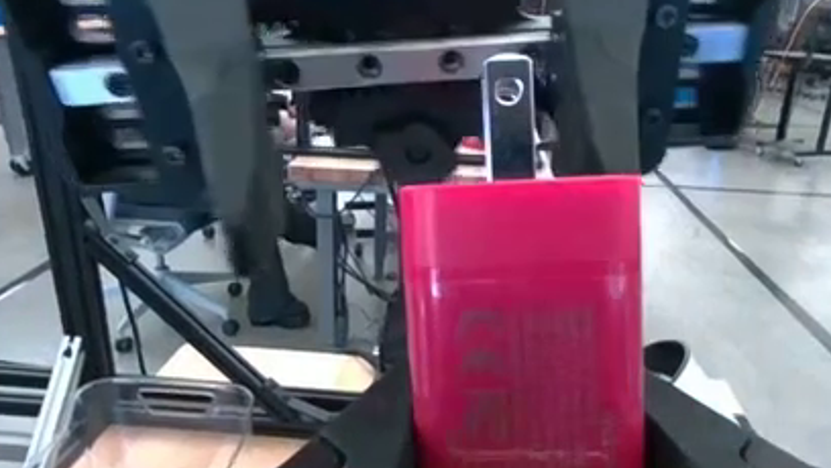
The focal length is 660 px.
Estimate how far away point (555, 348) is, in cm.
7.4
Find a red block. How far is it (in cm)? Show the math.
Location: (524, 294)
Edges: (414, 411), (642, 408)
Apparent size = sqrt((642 - 414)^2 + (411 - 408)^2) = 228 px
Real size: about 2.7 cm
Distance from the camera = focal length * real size / apparent size = 660 * 2.7 / 228 = 7.8 cm
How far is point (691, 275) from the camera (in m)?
3.550
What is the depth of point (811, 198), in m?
5.035
